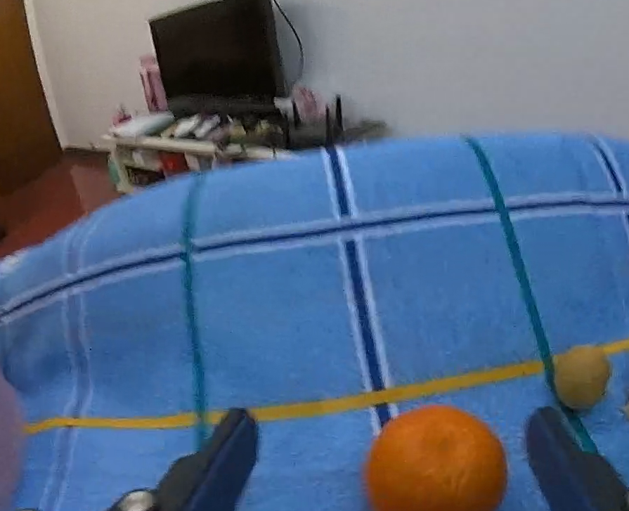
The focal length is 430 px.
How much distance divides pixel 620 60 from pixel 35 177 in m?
4.36

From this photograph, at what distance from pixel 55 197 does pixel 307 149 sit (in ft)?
8.37

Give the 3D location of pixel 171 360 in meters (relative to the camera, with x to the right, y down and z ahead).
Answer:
(-0.070, 0.048, 0.193)

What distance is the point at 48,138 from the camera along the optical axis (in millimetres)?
3489

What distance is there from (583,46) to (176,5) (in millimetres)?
1801

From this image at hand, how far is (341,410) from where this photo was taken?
0.558 feet

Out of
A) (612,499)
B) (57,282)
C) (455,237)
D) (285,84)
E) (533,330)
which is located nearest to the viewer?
(612,499)

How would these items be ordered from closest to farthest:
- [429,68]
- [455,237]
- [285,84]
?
[455,237] → [429,68] → [285,84]

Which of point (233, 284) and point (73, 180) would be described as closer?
point (233, 284)

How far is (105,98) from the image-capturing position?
269.4 cm

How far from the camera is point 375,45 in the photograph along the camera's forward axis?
1333mm

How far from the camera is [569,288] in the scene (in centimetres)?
18.3

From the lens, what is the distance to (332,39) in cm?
142.3

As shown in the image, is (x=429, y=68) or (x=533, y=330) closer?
(x=533, y=330)

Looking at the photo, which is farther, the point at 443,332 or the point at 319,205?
the point at 319,205

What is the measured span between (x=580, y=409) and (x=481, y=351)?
0.05 metres

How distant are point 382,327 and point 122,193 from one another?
2.46m

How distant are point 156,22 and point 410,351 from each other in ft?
6.76

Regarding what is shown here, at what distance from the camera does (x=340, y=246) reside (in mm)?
202

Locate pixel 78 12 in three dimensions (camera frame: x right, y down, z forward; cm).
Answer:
(-177.0, -176.2, 239.5)

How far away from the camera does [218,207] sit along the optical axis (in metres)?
0.22

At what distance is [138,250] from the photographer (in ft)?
0.70

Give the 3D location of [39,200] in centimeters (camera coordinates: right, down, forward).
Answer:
(-224.4, -49.4, 294.4)
